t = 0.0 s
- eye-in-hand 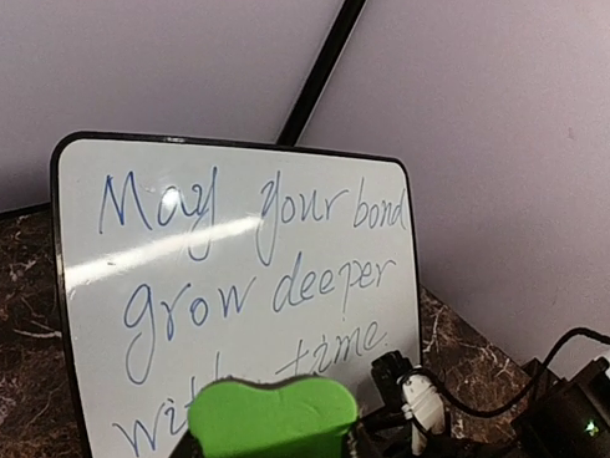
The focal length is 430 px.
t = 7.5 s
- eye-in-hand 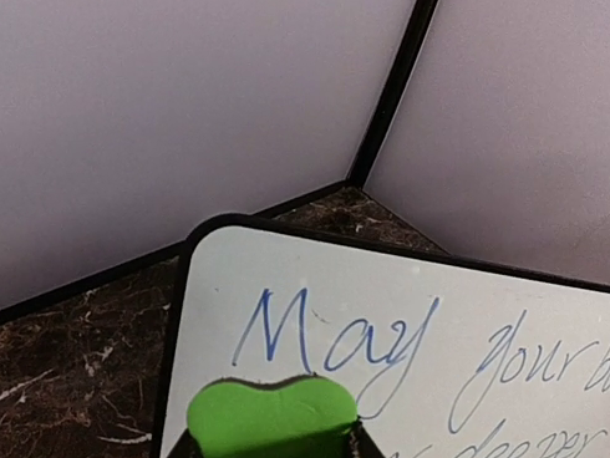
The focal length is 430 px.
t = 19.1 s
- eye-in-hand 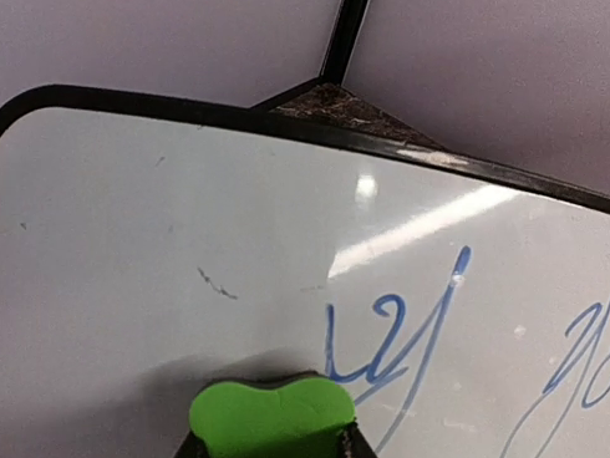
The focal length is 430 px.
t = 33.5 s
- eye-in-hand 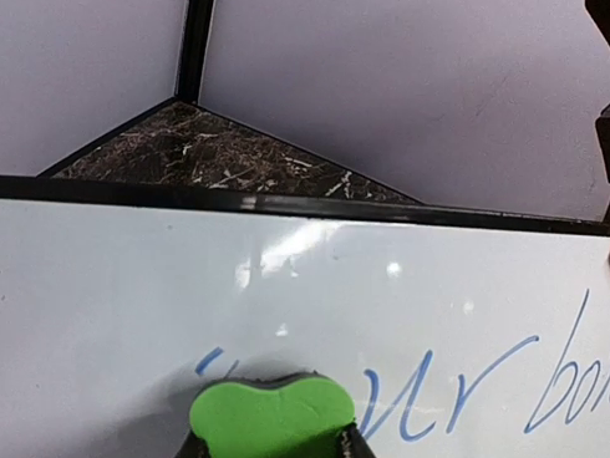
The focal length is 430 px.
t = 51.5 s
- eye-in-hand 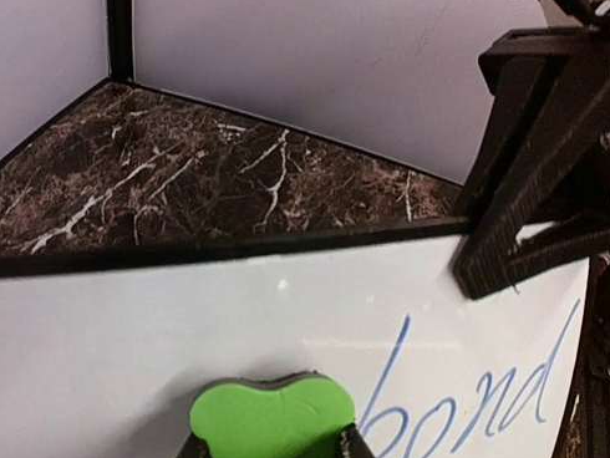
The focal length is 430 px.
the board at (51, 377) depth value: 85 millimetres
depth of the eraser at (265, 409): 85 millimetres
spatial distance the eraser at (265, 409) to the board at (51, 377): 52 millimetres
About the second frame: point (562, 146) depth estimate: 641 millimetres
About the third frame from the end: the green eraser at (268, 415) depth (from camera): 86 millimetres
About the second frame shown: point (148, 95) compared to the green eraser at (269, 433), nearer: The green eraser at (269, 433)
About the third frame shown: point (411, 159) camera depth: 103 millimetres
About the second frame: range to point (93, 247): 468 millimetres
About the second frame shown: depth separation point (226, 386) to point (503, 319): 147 millimetres
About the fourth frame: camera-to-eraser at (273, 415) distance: 86 millimetres
